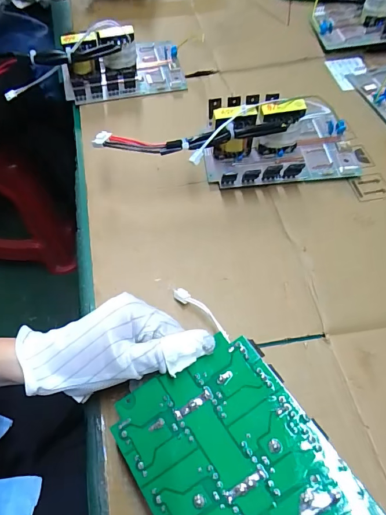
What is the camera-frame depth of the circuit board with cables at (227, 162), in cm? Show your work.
Opposite edges: (92, 145), (345, 123)
Actual size parallel to the image plane ≈ 27.7 cm
Size in the image = sqrt((345 - 92)^2 + (145 - 123)^2) = 254 px
Focal length ≈ 360 px
Distance = focal length * actual size / size in the image = 360 * 27.7 / 254 = 39.3 cm
